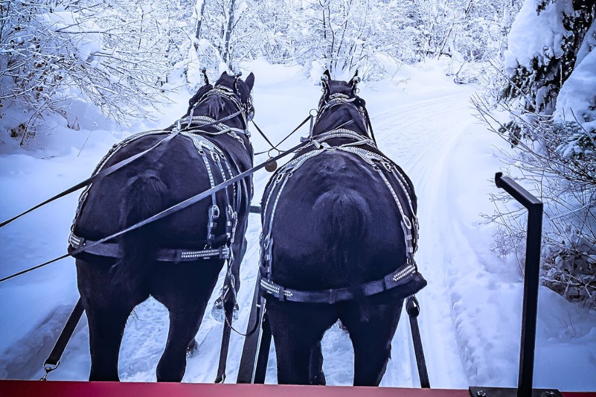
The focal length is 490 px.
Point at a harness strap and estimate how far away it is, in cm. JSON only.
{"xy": [159, 253], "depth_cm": 222.4}
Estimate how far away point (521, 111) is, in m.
2.682
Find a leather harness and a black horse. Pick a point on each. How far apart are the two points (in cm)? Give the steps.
Leather harness: at (389, 179), depth ≈ 223.7 cm
Black horse: at (337, 243), depth ≈ 198.6 cm
Offset across the image ≈ 36.8 cm
Depth offset = 223.7 − 198.6 = 25.1 cm
Straight-line distance = √(offset across the image² + depth offset²) = √(36.8² + 25.1²) = 44.5 cm
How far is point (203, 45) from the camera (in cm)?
317.6
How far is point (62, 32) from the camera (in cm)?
294.8
